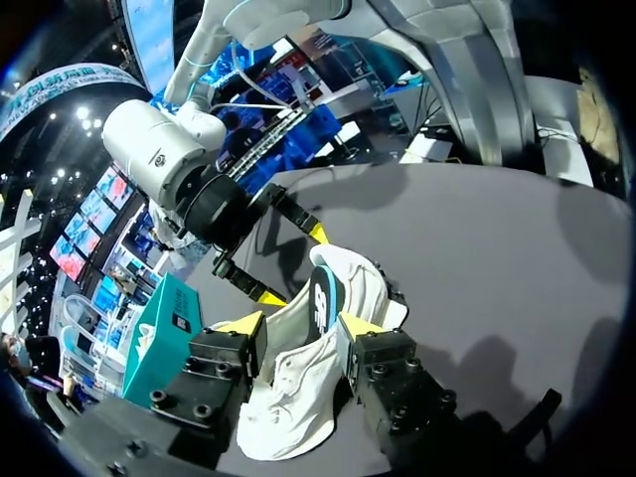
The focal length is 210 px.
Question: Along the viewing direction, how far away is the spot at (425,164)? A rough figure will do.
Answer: I'd say 35 centimeters.

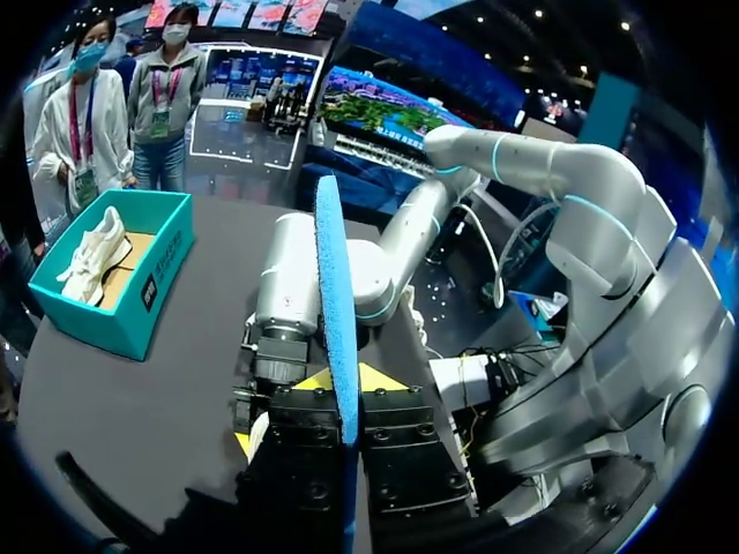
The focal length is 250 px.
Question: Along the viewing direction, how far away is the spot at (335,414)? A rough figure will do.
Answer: I'd say 7 centimeters.

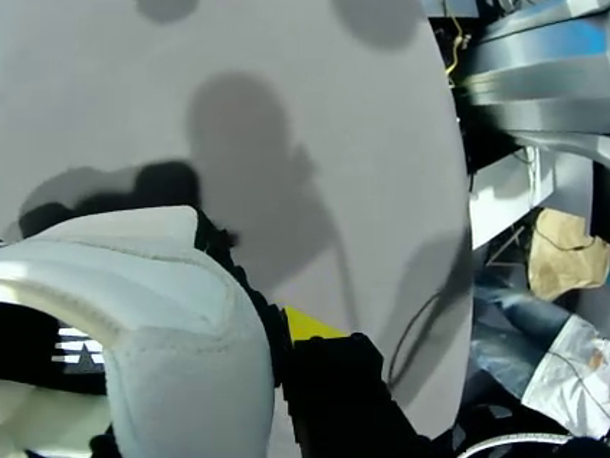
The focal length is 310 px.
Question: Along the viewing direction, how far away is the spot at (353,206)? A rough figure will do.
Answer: I'd say 37 centimeters.

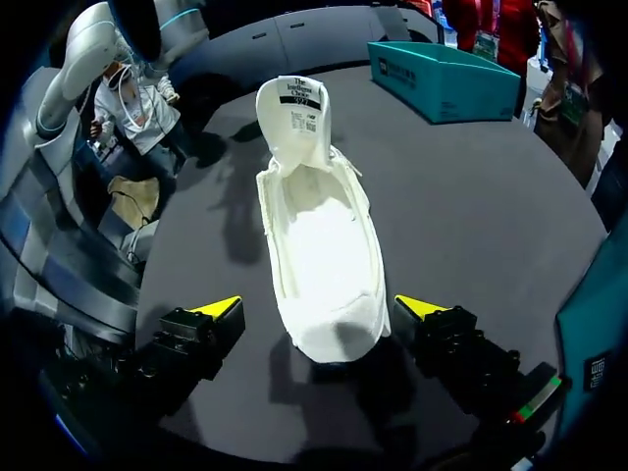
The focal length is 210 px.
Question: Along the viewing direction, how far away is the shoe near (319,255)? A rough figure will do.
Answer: I'd say 22 centimeters.

